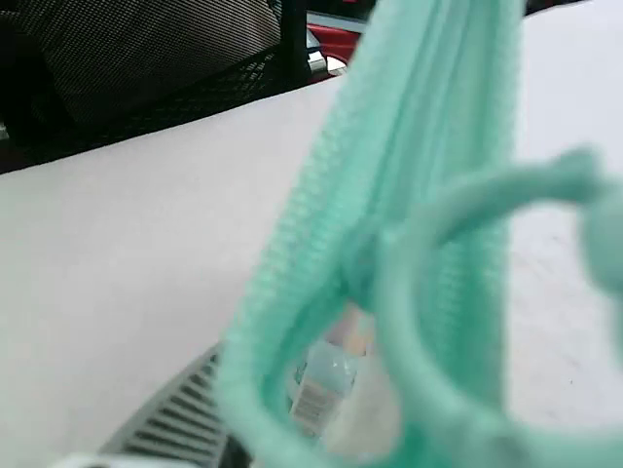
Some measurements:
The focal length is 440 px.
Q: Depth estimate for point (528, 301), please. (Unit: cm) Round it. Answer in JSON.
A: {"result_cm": 24}
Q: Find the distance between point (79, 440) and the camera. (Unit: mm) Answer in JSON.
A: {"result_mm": 209}
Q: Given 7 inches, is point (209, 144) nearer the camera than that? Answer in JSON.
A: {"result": false}
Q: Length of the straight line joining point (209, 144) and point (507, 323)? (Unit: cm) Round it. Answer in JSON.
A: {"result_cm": 22}
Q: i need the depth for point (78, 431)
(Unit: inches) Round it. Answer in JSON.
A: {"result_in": 8}
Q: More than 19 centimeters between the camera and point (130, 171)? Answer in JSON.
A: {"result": true}
